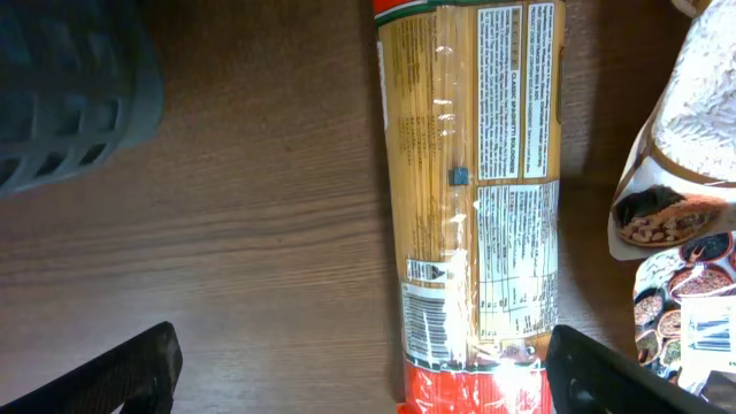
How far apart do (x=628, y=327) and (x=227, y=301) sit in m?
0.251

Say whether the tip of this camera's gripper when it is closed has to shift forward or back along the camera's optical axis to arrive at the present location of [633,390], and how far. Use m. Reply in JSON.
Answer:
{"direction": "back", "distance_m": 0.029}

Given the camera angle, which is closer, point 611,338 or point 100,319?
point 611,338

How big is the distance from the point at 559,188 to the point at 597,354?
143 mm

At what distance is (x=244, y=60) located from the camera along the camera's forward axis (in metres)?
0.219

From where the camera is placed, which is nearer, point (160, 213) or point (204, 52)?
point (204, 52)

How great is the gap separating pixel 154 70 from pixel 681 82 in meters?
0.268

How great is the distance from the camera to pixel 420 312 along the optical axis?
7.77 inches

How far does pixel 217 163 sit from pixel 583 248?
223 mm

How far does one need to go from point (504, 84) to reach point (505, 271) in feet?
0.292

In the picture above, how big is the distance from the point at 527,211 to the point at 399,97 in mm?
82

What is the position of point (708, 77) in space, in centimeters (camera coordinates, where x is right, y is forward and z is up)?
(13.8, 14.8, 5.1)

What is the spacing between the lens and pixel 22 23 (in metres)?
0.145

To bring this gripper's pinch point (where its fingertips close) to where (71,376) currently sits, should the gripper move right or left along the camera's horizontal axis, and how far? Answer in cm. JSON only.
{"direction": "left", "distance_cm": 5.2}

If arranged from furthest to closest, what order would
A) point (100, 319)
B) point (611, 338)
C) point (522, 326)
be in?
point (100, 319) → point (611, 338) → point (522, 326)

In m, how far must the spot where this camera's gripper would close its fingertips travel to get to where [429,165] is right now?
0.104

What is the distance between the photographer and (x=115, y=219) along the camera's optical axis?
0.266 m

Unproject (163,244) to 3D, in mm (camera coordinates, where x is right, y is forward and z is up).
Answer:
(-142, 262, -27)

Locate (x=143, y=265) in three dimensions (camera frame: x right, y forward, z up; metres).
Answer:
(-0.161, 0.270, -0.043)

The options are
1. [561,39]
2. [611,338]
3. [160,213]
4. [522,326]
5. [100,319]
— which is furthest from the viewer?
[100,319]

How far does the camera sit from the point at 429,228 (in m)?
0.185

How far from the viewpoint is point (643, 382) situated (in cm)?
6.5

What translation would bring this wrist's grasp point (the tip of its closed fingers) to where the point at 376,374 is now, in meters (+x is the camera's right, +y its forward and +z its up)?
(0.008, 0.155, -0.078)

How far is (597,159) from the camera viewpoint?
193mm

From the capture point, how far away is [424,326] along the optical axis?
0.648 ft

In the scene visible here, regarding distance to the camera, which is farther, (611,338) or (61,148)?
(611,338)

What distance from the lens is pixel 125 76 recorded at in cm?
19.5
